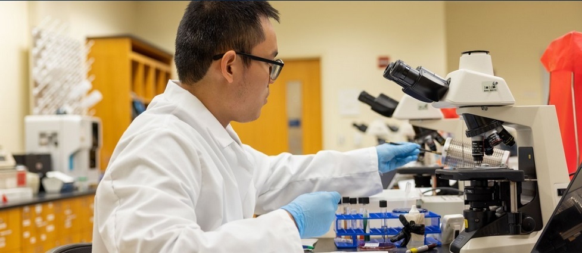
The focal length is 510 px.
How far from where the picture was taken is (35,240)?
329 centimetres

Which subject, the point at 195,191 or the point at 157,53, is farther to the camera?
the point at 157,53

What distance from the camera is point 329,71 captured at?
623cm

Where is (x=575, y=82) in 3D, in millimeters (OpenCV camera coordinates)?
(956, -148, 1728)

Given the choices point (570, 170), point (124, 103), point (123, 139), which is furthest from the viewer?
point (124, 103)

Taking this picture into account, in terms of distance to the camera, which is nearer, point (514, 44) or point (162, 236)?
point (162, 236)

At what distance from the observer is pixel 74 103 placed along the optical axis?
475 cm

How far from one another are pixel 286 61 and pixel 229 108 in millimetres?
5108

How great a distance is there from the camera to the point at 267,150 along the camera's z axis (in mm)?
6375

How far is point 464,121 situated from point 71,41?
14.3 feet

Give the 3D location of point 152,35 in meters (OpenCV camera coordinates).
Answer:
(-1.75, -1.16, 6.52)

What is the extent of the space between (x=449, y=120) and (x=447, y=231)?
847mm

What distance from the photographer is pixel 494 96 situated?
127 cm

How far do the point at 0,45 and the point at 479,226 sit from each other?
4165 millimetres

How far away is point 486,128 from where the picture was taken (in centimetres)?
130

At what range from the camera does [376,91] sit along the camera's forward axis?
612cm

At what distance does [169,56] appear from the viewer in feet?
20.1

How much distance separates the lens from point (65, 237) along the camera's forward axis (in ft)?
11.9

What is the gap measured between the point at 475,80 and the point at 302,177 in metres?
0.69

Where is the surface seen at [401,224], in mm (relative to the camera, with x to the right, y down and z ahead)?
(317, 279, 1472)

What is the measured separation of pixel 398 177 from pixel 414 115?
94cm

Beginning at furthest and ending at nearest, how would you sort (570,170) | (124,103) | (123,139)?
(124,103) > (570,170) > (123,139)

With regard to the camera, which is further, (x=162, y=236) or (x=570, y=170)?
(x=570, y=170)
